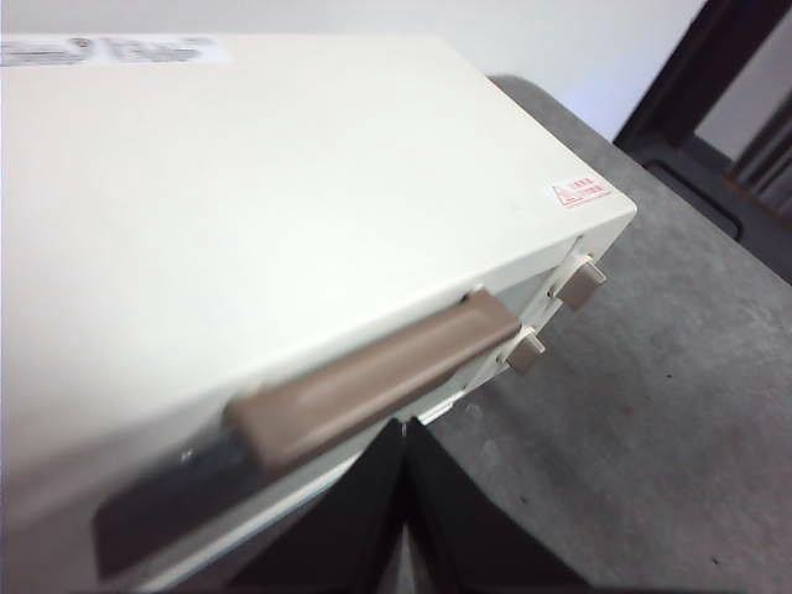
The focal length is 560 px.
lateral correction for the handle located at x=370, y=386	left
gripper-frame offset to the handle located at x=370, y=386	1.4 cm to the left; 3.3 cm down; 7.9 cm forward
